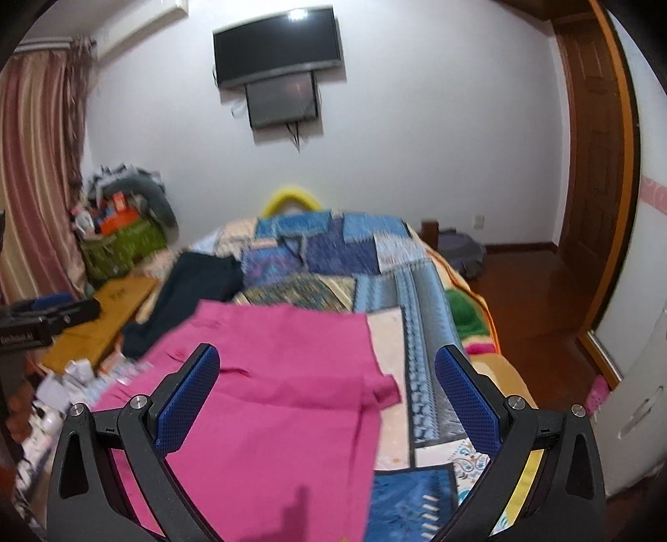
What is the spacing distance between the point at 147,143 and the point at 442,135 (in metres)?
1.997

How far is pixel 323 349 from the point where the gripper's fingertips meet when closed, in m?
0.275

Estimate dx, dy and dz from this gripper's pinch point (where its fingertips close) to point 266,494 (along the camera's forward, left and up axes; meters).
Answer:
(0.023, 0.051, -0.145)

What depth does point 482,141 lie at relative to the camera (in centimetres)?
128.8

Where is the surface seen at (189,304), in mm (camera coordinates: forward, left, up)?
(499, 295, -61)

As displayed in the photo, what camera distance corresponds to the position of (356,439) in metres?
0.235

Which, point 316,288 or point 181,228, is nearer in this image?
point 316,288

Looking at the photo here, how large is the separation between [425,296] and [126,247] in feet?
5.431

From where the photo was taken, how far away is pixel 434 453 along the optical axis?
20.3 cm

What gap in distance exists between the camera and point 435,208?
155.3 cm

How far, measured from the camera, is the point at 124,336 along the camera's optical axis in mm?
431

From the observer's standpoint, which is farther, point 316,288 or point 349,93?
point 349,93

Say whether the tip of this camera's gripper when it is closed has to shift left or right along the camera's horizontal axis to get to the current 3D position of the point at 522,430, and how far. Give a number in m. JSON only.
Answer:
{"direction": "right", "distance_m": 0.058}

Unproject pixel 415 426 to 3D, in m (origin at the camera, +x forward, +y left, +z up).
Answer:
(0.241, -0.100, -0.168)

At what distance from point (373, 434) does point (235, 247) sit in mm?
702

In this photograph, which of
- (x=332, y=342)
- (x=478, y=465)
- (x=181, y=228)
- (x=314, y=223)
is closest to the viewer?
(x=478, y=465)

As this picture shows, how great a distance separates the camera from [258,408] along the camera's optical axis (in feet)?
0.873

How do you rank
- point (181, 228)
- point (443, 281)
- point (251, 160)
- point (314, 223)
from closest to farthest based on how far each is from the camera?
point (443, 281), point (314, 223), point (251, 160), point (181, 228)

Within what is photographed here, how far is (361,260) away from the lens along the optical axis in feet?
2.132

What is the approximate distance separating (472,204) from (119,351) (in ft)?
6.573

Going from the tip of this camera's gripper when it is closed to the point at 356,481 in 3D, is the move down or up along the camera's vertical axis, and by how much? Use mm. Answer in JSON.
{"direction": "down", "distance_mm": 157}

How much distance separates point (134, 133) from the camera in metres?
1.281

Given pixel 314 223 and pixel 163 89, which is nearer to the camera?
pixel 314 223

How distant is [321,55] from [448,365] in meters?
1.576

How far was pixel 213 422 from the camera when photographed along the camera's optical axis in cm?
22.1

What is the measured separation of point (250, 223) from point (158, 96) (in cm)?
140.5

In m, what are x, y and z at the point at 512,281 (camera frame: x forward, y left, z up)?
(1.381, -1.235, -0.033)
